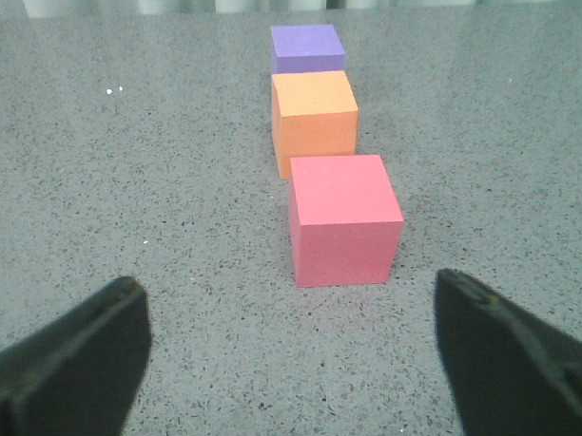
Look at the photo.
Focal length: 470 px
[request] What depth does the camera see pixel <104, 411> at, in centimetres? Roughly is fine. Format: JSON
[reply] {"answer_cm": 8}
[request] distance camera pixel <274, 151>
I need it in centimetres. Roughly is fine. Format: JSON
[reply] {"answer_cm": 40}
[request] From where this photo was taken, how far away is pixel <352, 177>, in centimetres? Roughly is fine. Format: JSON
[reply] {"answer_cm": 29}
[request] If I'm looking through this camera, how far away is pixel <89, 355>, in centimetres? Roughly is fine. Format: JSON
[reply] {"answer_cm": 8}
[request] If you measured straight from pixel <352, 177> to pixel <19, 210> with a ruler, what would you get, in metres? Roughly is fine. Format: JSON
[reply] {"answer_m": 0.24}
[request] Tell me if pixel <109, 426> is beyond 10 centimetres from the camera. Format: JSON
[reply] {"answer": false}
